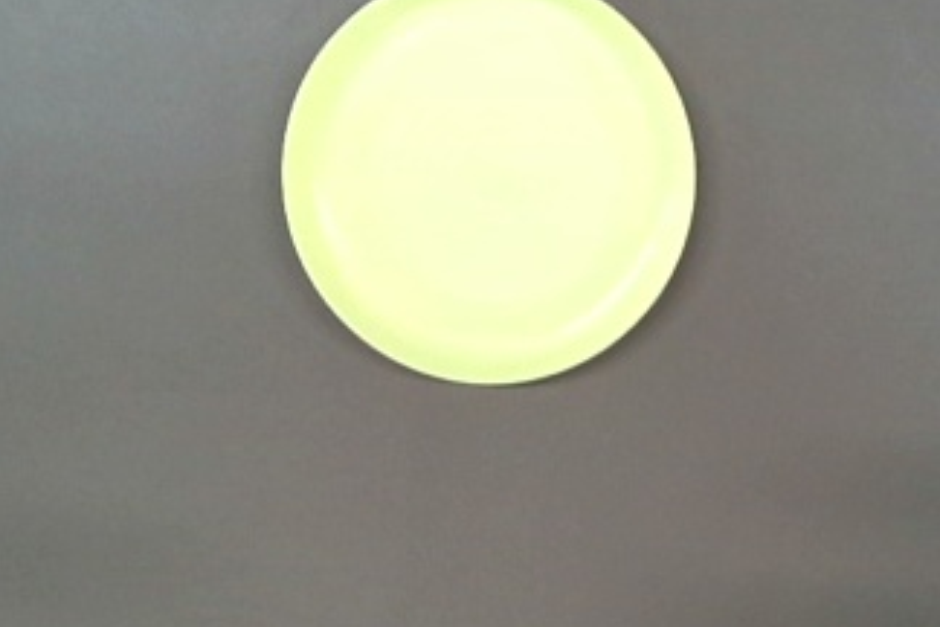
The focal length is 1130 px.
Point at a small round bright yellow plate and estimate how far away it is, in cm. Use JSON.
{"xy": [491, 143], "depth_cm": 51.2}
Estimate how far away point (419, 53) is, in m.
0.51
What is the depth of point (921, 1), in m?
0.50
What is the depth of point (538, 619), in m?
0.56
